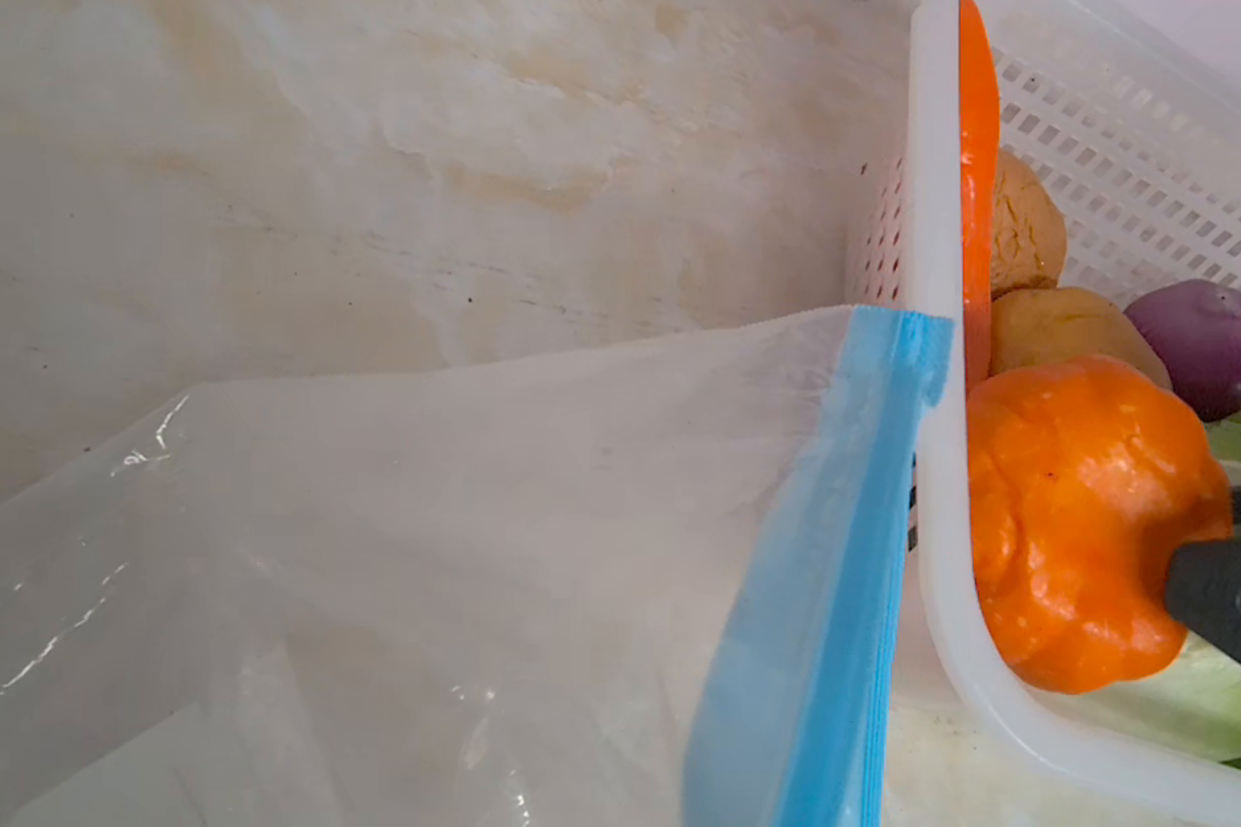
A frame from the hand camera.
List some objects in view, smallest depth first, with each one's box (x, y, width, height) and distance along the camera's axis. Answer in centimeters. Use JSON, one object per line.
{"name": "brown potato", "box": [991, 287, 180, 101], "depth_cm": 32.0}
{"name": "brown potato", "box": [991, 150, 77, 148], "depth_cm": 33.4}

